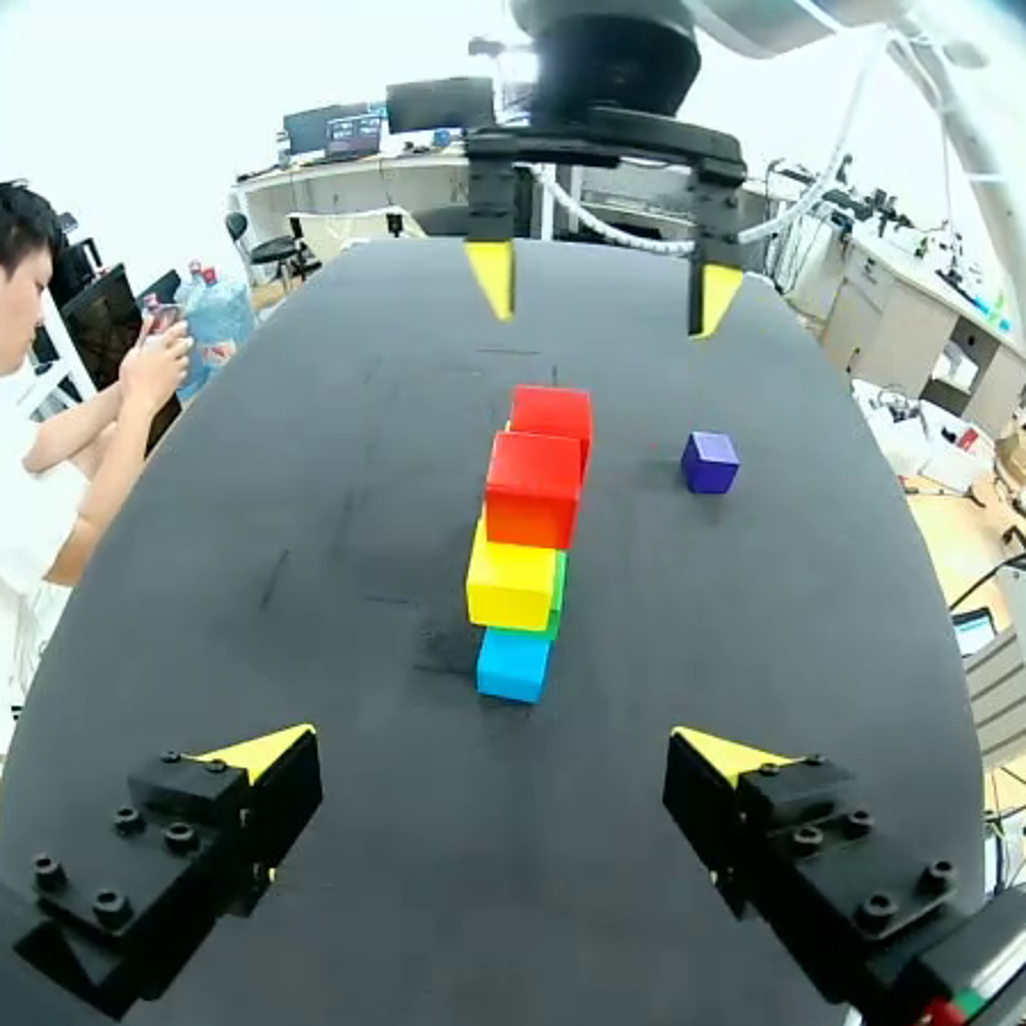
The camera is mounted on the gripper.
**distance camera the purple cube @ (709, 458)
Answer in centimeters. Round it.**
29 centimeters

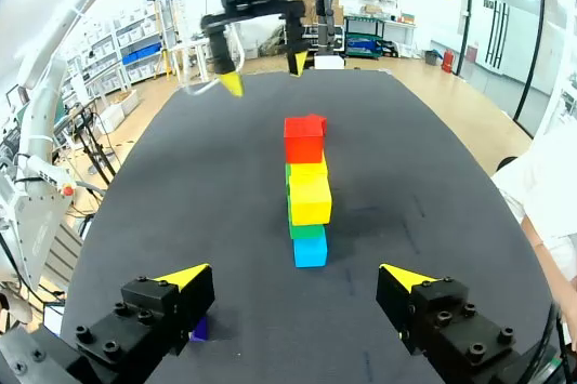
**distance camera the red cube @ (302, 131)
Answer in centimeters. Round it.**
18 centimeters

